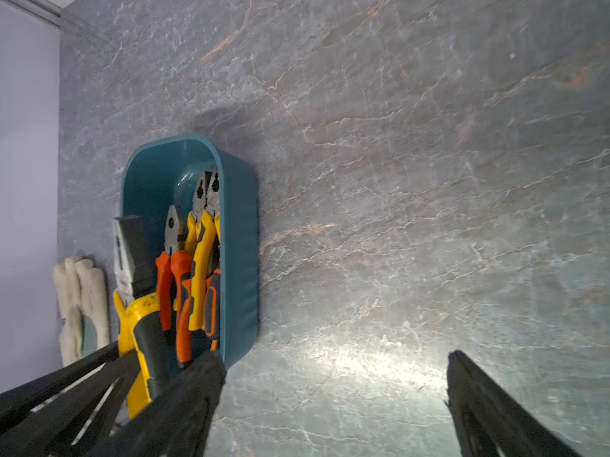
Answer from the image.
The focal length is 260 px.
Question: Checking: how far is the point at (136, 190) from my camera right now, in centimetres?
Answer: 32.9 cm.

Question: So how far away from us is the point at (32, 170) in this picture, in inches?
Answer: 22.0 in.

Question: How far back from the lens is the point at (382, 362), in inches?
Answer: 9.5 in.

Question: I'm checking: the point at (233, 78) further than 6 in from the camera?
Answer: Yes.

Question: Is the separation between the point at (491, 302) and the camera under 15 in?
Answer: Yes.

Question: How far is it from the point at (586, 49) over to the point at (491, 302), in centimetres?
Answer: 19.0 cm.

